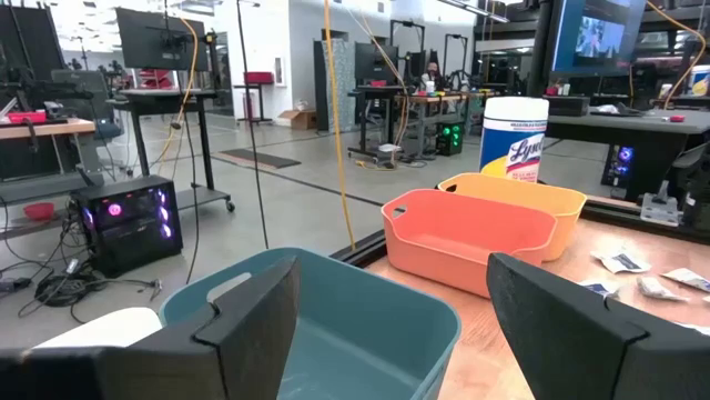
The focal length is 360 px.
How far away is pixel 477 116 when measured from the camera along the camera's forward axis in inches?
194.76

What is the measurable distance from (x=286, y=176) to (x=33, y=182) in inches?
73.37

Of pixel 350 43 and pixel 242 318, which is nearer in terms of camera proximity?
pixel 242 318

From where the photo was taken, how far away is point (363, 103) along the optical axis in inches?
156.92

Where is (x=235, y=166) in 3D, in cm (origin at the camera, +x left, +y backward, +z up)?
(127.6, -374.2, 39.2)

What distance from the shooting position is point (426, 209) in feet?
1.85

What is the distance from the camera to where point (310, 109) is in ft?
17.23

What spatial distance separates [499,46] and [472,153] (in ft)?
5.33

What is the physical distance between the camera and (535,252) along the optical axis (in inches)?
16.06

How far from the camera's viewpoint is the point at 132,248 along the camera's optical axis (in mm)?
1836

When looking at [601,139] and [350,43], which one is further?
[350,43]

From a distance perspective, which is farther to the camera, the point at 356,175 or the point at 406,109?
the point at 406,109

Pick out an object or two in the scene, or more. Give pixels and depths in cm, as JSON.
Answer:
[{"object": "teal bin", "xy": [366, 322], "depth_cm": 32.4}]

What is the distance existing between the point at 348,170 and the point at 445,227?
3068 millimetres

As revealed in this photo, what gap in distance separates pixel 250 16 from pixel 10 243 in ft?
13.17

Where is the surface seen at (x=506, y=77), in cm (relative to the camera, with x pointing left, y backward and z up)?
(-196.0, -472.0, 167.0)

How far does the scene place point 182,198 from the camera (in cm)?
247.6

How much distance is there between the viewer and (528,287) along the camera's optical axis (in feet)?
0.27
